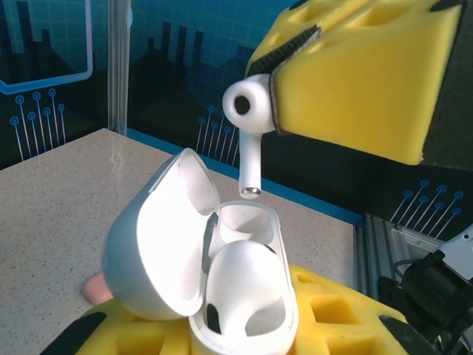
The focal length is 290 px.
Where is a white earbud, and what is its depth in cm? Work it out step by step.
Location: (247, 275)
Opposite edges: (237, 335), (253, 241)
Size in pixels = √((253 − 237)² + (335 − 241)²) = 95 px
Real size ≈ 1.7 cm
Depth = focal length × real size / size in pixels = 290 × 1.7 / 95 = 5.2 cm
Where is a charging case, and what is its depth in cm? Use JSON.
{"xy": [165, 239], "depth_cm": 5.1}
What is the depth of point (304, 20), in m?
0.089
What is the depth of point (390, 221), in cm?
70.5
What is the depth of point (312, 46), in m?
0.069
